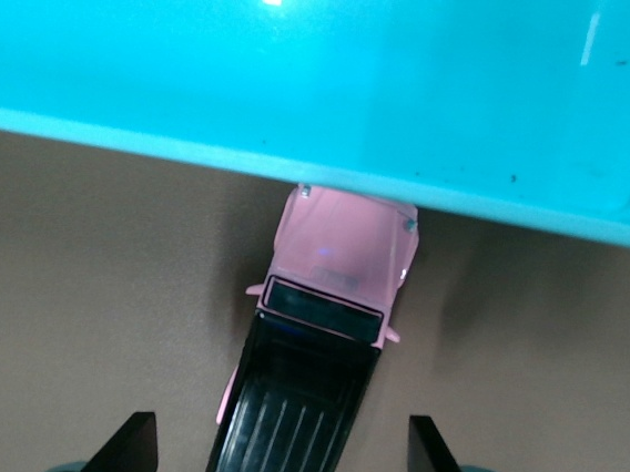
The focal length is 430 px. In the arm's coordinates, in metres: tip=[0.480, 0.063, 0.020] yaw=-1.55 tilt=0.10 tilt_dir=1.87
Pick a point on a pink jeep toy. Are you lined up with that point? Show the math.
Pink jeep toy: at (313, 360)
Where the gripper would land: (286, 423)
Error right in the picture ≈ 0.011 m
Error up in the picture ≈ 0.027 m
Picture right, in the arm's axes = (cos(yaw), sin(yaw)) = (cos(-1.55), sin(-1.55)) = (0.021, -1.000)
Picture up, in the arm's axes = (-sin(yaw), cos(yaw)) = (1.000, 0.021)
Move = error right × picture right + error up × picture up = 0.011 × (0.021, -1.000) + 0.027 × (1.000, 0.021) = (0.027, -0.010) m
New position = tip + move = (0.480, 0.063) + (0.027, -0.010) = (0.507, 0.053) m
Length of the move = √(0.027² + (-0.010)²) = 0.029 m
Lined up (within 0.02 m)? 0.029 ≥ 0.02, so no
